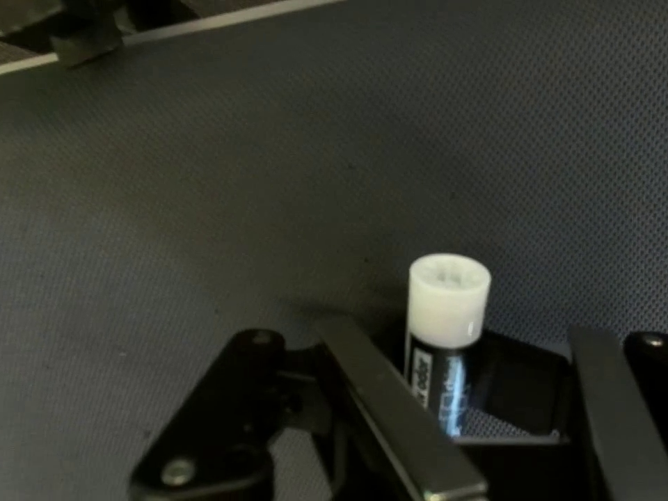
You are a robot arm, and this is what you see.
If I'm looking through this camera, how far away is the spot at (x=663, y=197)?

5.8 inches

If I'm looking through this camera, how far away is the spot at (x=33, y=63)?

6.0 inches

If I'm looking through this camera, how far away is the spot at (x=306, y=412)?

3.9 inches

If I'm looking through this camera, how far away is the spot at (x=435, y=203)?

6.0 inches

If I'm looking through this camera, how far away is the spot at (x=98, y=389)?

6.9 inches

